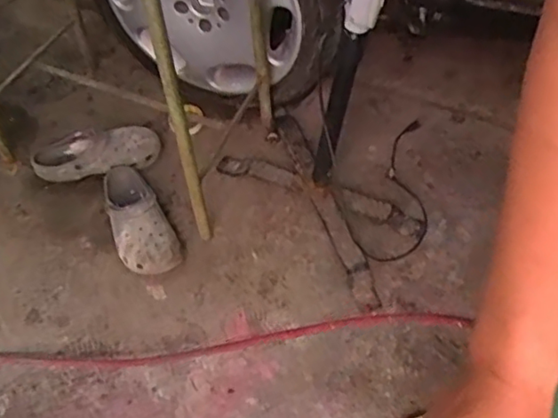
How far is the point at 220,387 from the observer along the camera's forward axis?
1.158 metres

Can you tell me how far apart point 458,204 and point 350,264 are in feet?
1.006

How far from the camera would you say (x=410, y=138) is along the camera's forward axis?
1479mm

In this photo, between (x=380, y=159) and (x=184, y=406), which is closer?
(x=184, y=406)

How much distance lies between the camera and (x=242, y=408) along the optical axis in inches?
44.62

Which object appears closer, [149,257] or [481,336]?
[481,336]

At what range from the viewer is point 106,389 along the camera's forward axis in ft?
3.735

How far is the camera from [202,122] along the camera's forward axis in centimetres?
139.7

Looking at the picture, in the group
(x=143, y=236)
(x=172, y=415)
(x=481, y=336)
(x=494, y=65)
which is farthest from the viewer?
(x=494, y=65)

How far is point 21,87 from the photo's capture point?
56.28 inches

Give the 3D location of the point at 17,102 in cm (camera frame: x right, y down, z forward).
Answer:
(-62.0, -25.3, 143.5)

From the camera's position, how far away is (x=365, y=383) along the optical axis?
1148 mm

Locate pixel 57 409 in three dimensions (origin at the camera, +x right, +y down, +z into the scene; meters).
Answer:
(-0.402, 0.364, 1.119)

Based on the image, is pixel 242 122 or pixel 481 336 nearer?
pixel 481 336

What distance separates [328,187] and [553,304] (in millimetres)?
934

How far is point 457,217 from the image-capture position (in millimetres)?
1357

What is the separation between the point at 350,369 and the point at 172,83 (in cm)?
61.7

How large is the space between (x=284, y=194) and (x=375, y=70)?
0.456 metres

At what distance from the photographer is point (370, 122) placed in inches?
59.51

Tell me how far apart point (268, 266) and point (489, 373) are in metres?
0.891

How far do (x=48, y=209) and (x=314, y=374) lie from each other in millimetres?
674

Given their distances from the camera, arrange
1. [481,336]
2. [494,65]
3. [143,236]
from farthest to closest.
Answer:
[494,65]
[143,236]
[481,336]

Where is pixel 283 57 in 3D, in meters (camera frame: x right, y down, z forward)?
(0.011, -0.345, 1.383)
